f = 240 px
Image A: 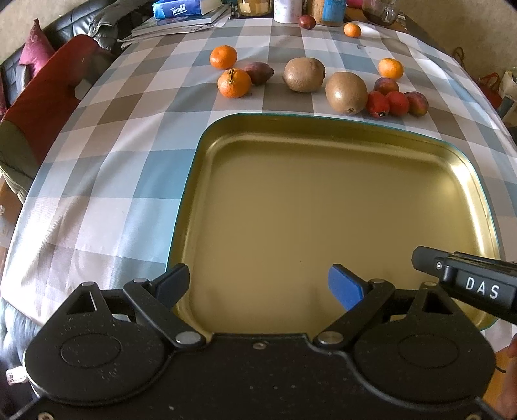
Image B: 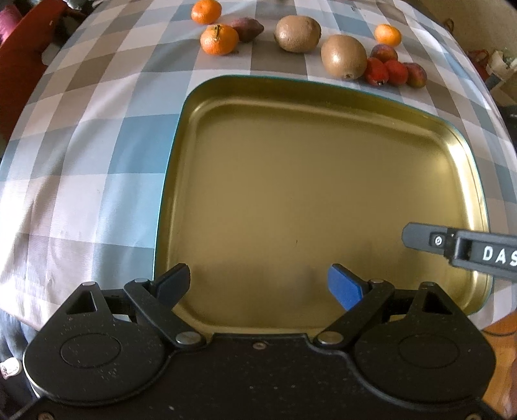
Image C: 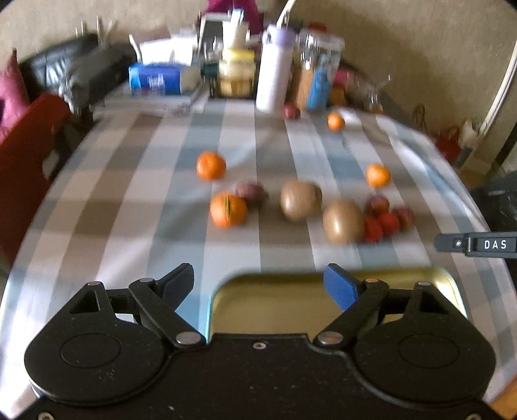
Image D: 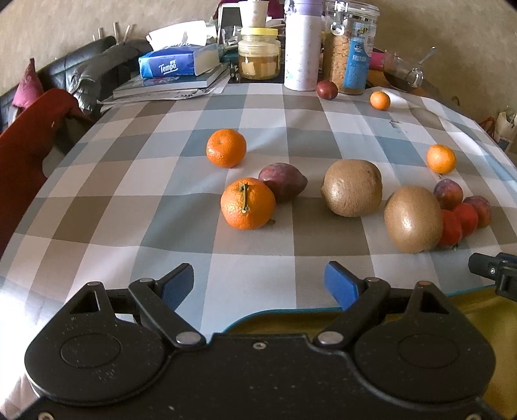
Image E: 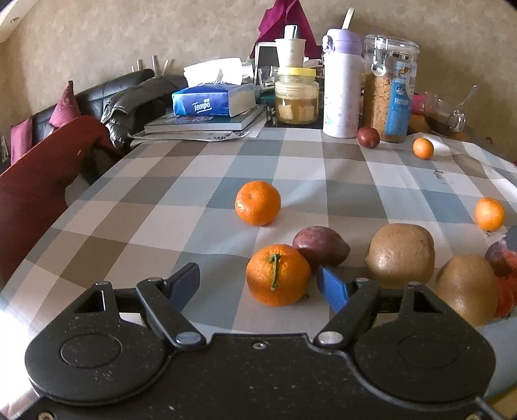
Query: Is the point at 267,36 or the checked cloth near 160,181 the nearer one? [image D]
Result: the checked cloth near 160,181
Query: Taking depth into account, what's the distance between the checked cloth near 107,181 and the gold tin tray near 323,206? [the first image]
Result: 239mm
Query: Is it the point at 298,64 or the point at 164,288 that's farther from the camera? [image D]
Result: the point at 298,64
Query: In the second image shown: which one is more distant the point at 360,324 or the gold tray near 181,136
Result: the gold tray near 181,136
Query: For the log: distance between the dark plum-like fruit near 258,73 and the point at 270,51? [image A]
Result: 122mm
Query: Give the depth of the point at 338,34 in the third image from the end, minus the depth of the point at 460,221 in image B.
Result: 1005mm
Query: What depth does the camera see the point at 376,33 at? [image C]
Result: 1163mm
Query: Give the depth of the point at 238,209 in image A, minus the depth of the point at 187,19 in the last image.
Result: -943mm
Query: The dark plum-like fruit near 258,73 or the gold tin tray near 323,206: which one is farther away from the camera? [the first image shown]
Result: the dark plum-like fruit
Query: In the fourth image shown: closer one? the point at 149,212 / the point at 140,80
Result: the point at 149,212
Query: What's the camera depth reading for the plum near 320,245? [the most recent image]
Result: 164mm
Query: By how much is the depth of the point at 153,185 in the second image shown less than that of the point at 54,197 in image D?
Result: 42mm
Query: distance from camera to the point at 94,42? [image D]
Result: 1018mm
